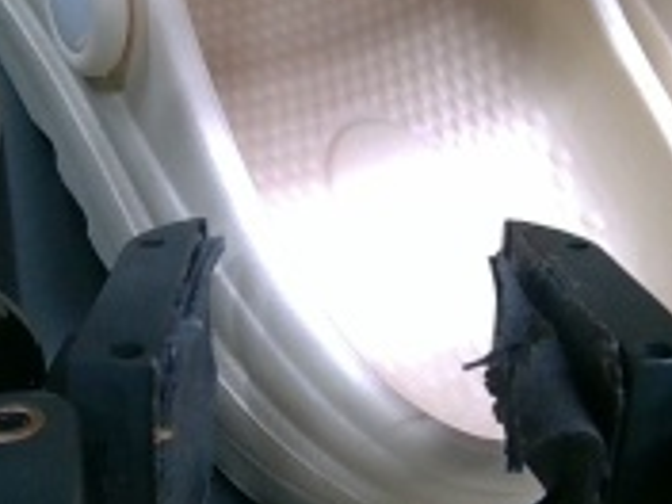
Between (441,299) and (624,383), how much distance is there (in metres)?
0.09

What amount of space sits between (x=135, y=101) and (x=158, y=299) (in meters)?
0.06

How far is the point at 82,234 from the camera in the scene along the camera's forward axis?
6.19 inches

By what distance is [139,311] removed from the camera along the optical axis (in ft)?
0.27

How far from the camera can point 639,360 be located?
7.6cm

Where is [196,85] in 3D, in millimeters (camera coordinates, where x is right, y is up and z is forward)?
(-21, 25, 125)

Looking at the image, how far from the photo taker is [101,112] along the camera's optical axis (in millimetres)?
137

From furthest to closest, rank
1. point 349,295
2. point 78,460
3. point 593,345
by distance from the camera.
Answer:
1. point 349,295
2. point 593,345
3. point 78,460

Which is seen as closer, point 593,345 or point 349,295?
point 593,345

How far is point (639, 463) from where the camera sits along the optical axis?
0.08 m

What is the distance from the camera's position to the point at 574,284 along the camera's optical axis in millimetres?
91

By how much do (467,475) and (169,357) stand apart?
48 mm

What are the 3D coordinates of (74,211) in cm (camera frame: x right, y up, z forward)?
(-5.1, 0.8, 15.9)

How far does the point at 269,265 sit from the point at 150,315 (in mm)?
23

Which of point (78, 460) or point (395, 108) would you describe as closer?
point (78, 460)

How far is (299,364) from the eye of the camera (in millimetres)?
113

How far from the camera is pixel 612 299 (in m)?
0.09

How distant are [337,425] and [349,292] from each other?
0.157 ft

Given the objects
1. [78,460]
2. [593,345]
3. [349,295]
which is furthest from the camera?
[349,295]

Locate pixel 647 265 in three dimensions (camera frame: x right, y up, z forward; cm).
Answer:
(5.4, -0.2, 14.8)

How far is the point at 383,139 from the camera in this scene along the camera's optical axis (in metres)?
0.18
